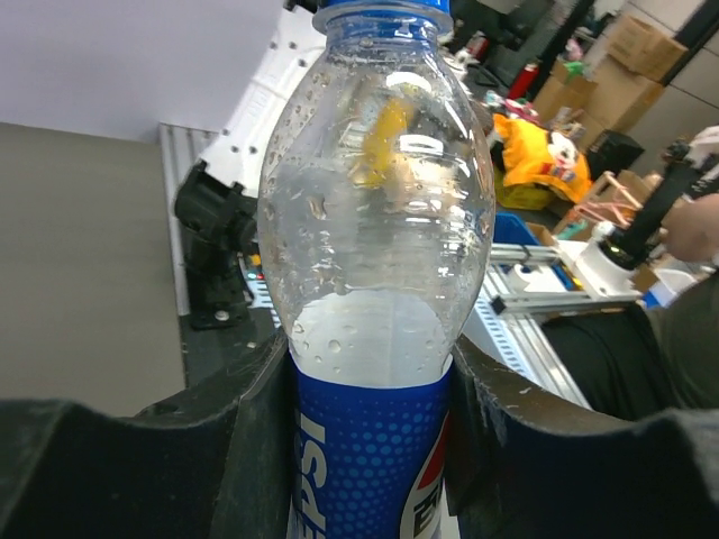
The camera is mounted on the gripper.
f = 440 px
Prompt: depth of the spot located at <376, 247>
Measure in mm. A rough figure will do. Just the number.
Response: 90

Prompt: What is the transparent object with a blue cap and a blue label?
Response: A plastic Pepsi bottle

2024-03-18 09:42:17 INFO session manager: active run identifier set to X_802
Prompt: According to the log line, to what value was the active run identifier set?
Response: X_802

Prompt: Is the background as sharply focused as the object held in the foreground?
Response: No, the background appears noticeably blurrier than the object in the foreground.

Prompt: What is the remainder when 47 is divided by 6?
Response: The remainder is 5.

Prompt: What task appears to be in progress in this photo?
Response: Gripping and holding a plastic bottle

